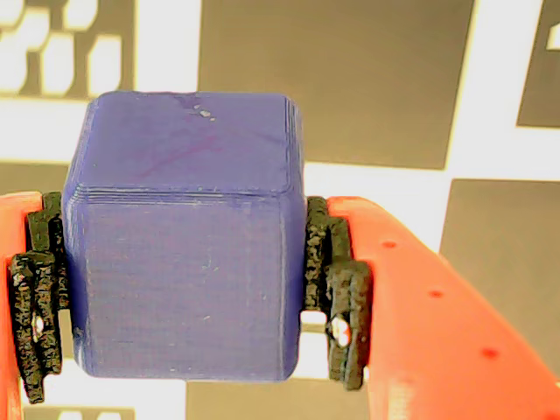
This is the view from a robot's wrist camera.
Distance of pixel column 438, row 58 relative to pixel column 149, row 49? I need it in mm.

The distance is about 91 millimeters.

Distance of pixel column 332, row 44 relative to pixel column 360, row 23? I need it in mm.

The distance is about 11 millimeters.

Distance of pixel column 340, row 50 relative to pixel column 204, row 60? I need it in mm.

The distance is about 43 millimeters.

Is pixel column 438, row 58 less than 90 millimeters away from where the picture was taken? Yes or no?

no

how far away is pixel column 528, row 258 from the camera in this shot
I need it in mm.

Depth: 211 millimeters.

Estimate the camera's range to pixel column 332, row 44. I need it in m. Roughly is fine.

0.18 meters or so.

